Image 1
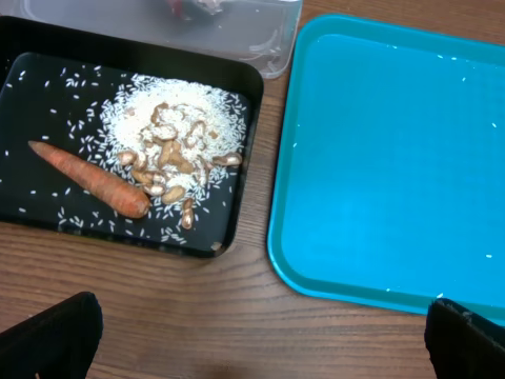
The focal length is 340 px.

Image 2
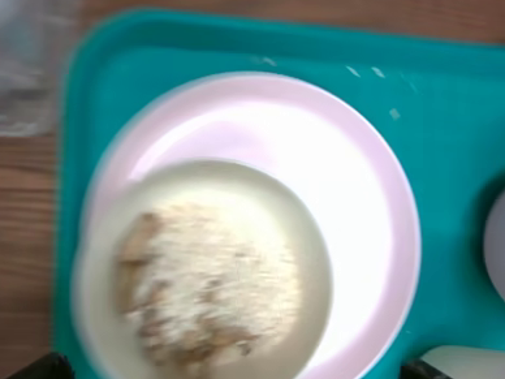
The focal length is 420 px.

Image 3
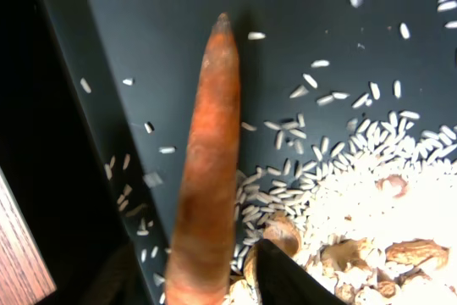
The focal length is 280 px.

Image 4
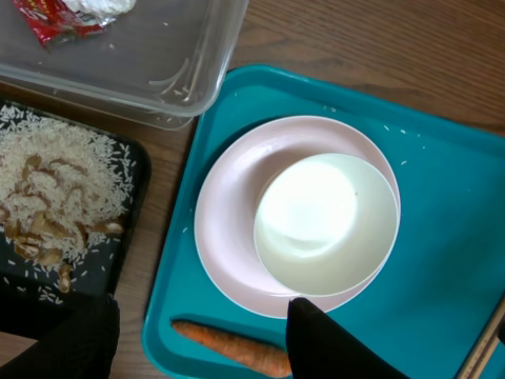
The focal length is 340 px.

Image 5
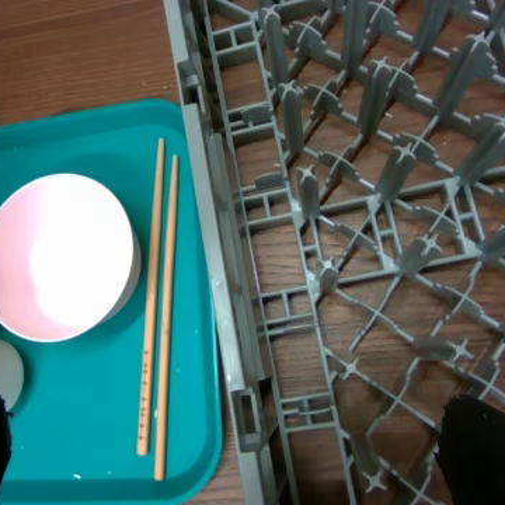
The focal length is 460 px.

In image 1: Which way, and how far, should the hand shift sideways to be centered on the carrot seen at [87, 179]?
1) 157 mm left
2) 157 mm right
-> 1
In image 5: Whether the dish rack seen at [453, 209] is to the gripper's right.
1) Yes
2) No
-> 1
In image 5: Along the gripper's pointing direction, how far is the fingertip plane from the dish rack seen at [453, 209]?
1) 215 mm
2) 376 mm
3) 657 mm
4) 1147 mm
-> 1
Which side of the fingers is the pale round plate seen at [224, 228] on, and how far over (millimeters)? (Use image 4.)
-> 19 mm right
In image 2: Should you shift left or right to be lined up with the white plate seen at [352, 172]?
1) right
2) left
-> 1
